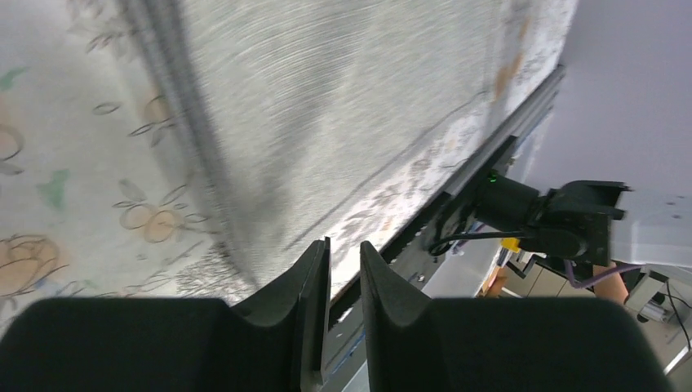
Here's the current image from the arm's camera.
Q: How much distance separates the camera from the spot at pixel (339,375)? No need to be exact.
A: 33 centimetres, roughly.
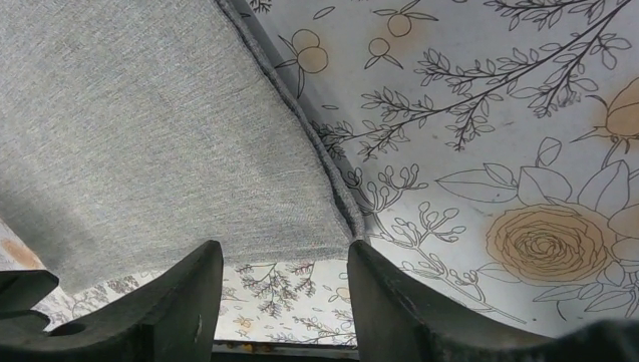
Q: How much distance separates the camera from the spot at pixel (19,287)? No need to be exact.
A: 26 centimetres, roughly.
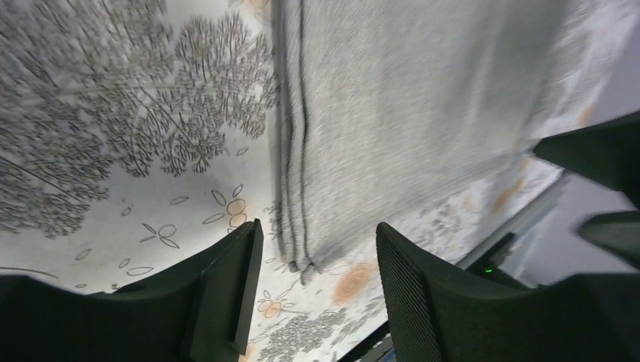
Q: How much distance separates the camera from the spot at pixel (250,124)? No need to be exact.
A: 14 centimetres, roughly.
